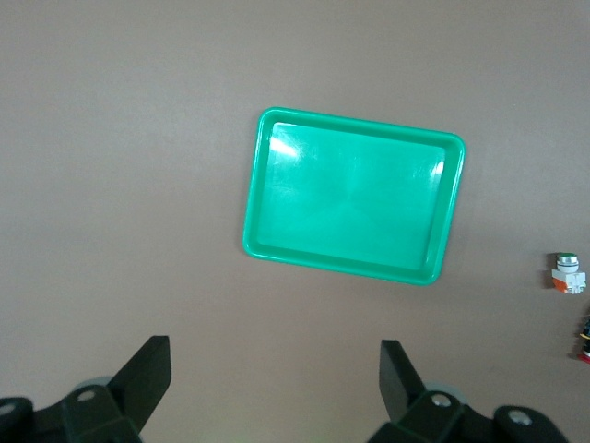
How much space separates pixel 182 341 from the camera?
0.671 m

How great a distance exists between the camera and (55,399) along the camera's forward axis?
0.705m

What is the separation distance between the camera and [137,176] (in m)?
0.632

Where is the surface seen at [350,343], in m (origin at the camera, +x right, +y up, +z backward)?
(0.096, -0.216, -0.651)

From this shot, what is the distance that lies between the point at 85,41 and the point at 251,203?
397mm

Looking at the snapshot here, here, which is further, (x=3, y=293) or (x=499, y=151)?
(x=3, y=293)

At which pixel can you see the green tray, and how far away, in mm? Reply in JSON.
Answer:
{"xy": [350, 194], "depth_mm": 613}

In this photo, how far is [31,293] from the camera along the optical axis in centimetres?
67.6

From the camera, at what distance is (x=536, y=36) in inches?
22.10

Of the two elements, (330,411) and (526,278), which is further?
(330,411)

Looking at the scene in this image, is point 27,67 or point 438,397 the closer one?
point 438,397

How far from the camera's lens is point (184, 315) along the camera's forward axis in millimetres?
663

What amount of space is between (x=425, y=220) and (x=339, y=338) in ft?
0.855

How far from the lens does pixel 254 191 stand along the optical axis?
0.603 meters

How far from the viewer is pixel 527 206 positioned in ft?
1.964

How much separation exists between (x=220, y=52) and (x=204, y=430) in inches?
27.59

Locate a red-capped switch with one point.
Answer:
(585, 341)

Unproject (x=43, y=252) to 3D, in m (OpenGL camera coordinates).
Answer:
(-0.476, -0.050, -0.663)

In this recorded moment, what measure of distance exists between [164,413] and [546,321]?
730 mm
